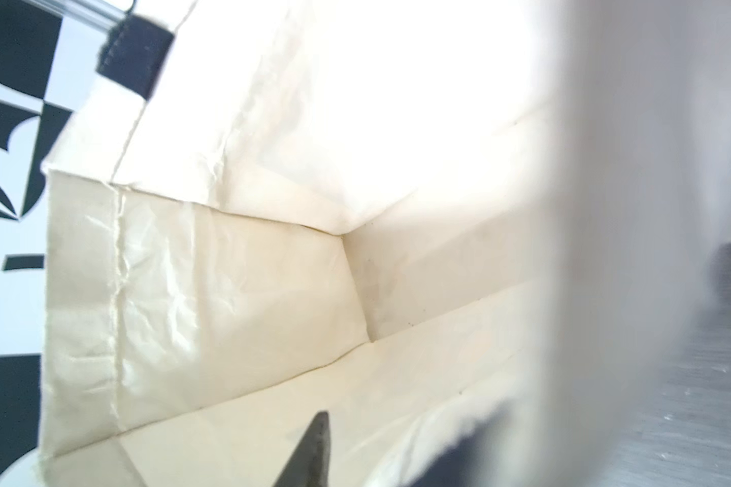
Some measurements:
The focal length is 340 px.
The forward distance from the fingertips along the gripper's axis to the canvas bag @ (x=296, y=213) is 8.6 inches.
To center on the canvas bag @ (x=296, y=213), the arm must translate left.
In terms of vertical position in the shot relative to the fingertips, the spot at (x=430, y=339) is further up.
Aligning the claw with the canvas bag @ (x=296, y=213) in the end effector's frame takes 3.5 inches to the left and 1.4 inches down.
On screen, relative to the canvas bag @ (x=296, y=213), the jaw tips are lower.
